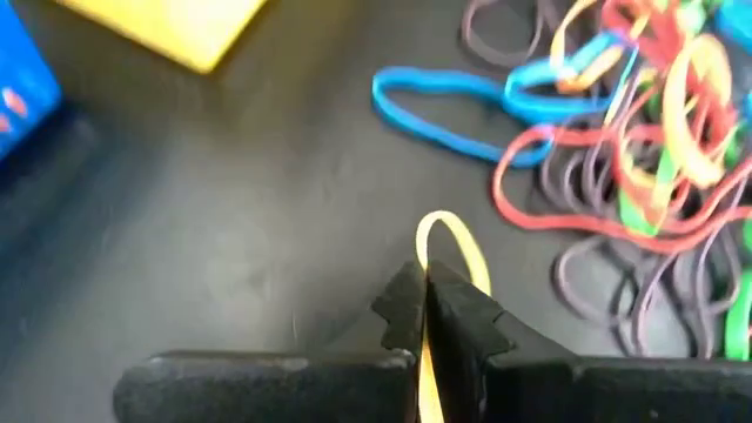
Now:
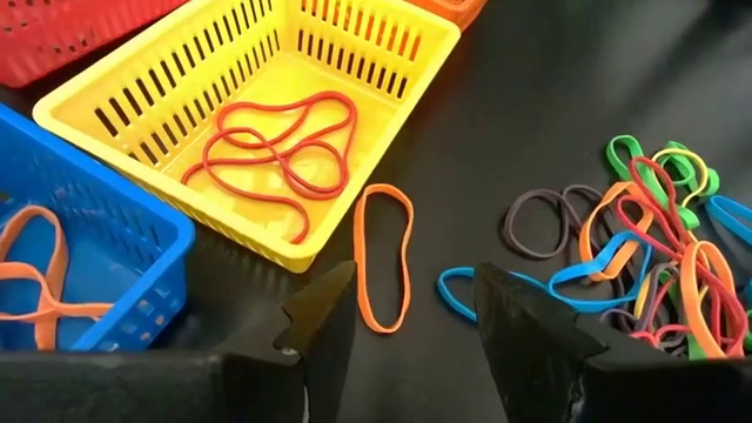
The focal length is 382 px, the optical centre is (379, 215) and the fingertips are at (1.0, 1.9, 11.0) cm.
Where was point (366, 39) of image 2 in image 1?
out of view
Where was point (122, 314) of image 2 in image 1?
out of view
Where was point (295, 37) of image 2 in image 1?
out of view
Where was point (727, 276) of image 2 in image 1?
[724, 81]
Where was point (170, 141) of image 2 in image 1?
out of view
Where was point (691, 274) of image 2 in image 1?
[678, 85]
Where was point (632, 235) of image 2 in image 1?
[616, 40]
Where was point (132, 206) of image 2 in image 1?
out of view
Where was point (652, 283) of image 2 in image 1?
[629, 95]
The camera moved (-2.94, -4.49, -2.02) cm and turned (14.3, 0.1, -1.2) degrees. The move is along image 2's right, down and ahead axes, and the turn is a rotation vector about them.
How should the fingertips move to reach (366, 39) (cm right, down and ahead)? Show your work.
Same point in image 1: out of view, so can't triangulate
Depth ≈ 21.8 cm
Right of the camera = (x − centre x) × depth ÷ focal length = (366 − 379) × 21.8 ÷ 382 = -0.7 cm
Down from the camera = (y − centre y) × depth ÷ focal length = (39 − 215) × 21.8 ÷ 382 = -10.0 cm
From the fingertips = (right, down, depth) − fingertips = (-0.7, -10.0, 21.8) − (1.0, 1.9, 11.0) = (-1.7, -11.9, 10.8) cm
Is that point where the fingertips would close? no
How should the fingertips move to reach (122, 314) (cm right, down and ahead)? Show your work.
Same point in image 1: out of view, so can't triangulate
Depth ≈ 10.9 cm
Right of the camera = (x − centre x) × depth ÷ focal length = (122 − 379) × 10.9 ÷ 382 = -7.3 cm
Down from the camera = (y − centre y) × depth ÷ focal length = (314 − 215) × 10.9 ÷ 382 = 2.8 cm
From the fingertips = (right, down, depth) − fingertips = (-7.3, 2.8, 10.9) − (1.0, 1.9, 11.0) = (-8.3, 0.9, -0.1) cm
Is that point where the fingertips would close? no
